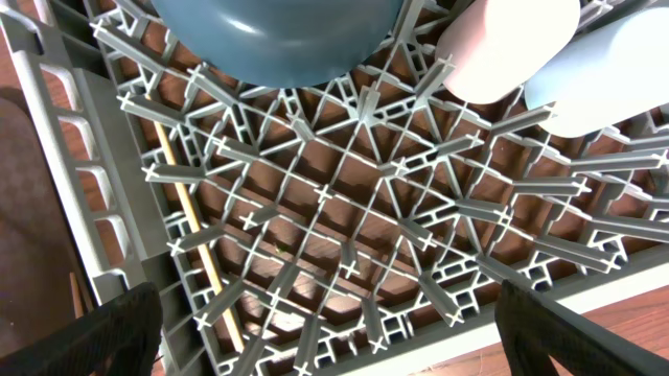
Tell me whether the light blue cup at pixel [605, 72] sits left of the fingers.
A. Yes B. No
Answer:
B. No
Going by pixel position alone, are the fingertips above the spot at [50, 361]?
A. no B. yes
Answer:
B. yes
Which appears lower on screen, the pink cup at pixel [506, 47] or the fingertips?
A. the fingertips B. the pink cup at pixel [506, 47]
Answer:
A. the fingertips
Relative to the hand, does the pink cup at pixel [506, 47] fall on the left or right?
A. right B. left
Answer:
A. right
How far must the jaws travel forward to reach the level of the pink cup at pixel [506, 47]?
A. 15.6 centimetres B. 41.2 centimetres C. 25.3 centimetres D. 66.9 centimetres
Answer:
A. 15.6 centimetres
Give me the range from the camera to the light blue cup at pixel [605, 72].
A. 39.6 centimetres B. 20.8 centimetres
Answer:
B. 20.8 centimetres
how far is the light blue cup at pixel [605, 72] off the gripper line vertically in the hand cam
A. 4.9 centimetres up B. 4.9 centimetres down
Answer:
A. 4.9 centimetres up
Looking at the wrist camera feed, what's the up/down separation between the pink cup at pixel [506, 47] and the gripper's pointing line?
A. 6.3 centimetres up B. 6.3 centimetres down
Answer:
A. 6.3 centimetres up
